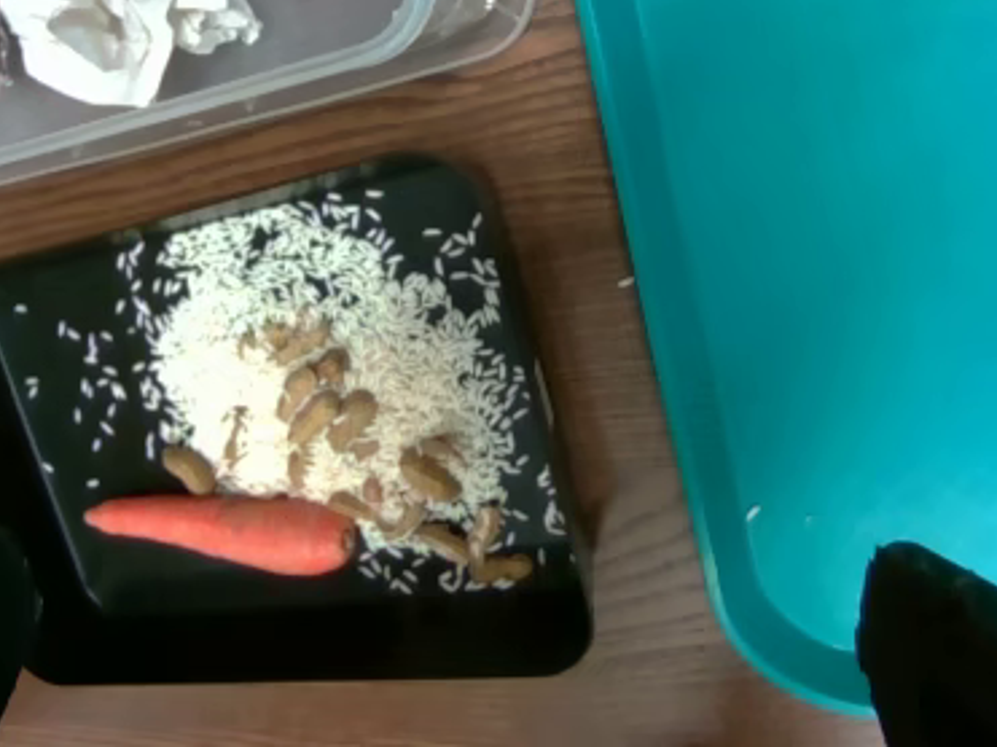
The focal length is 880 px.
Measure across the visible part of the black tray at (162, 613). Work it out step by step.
Physical size ~ 19.5 cm
Opposite edges: (181, 215), (297, 679)
Size in pixels = sqrt((297 - 181)**2 + (679 - 215)**2) = 478 px
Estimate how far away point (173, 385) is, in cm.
36.8
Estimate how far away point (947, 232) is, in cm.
26.2
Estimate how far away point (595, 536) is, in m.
0.33
